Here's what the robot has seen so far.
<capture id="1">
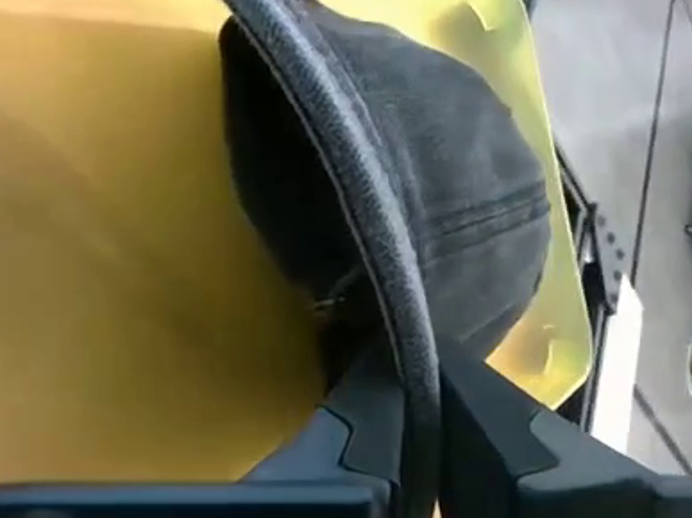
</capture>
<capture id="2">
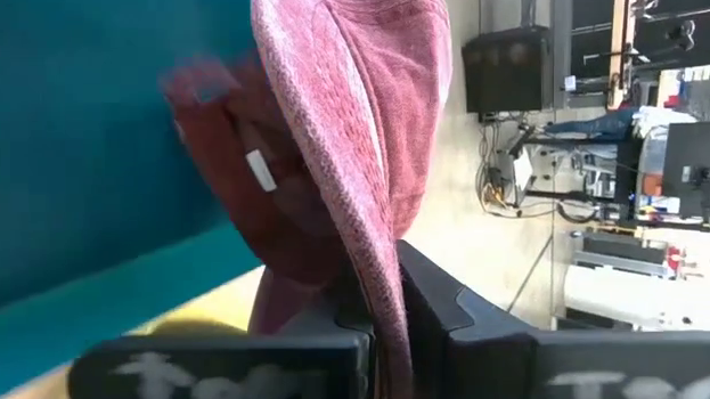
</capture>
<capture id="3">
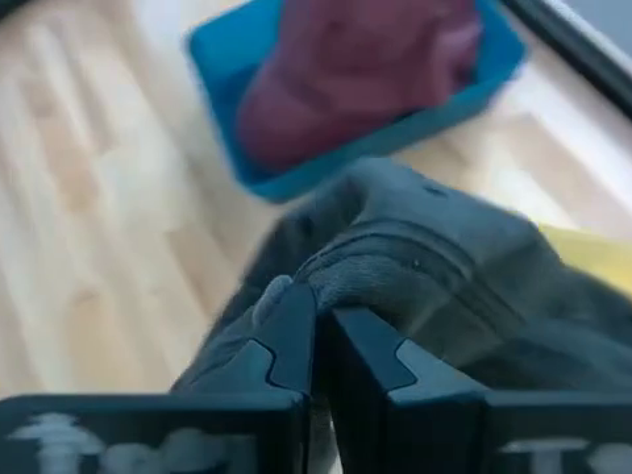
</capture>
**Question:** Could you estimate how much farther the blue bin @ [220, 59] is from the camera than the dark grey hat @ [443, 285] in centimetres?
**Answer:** Roughly 34.4 cm farther from the camera.

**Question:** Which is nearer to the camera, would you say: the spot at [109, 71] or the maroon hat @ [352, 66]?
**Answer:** The maroon hat @ [352, 66] is in front.

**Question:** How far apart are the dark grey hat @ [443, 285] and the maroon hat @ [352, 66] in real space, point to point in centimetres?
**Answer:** I get 26.6 cm.

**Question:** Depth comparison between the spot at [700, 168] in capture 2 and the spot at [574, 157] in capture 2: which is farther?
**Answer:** The spot at [574, 157] in capture 2 is farther.

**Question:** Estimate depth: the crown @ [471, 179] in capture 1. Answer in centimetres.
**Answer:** I'd estimate 15.0 cm.

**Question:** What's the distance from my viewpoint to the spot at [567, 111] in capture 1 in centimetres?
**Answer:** 269.0 cm or so.

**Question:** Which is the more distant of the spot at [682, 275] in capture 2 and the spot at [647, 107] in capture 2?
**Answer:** The spot at [682, 275] in capture 2 sits farther back.

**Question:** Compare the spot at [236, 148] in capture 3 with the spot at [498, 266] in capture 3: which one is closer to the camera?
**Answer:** The spot at [498, 266] in capture 3 is the nearer one.

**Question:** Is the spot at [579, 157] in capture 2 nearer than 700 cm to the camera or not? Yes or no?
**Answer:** yes

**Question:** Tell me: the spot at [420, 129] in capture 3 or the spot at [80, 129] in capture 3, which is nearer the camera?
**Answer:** Looks like the spot at [420, 129] in capture 3.

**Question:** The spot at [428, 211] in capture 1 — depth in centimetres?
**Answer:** Close to 13.5 cm.

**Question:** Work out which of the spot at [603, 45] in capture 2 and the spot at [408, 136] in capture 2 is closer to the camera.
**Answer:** That's the spot at [408, 136] in capture 2.

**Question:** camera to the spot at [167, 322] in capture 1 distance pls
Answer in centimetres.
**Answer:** That's 19.1 cm.

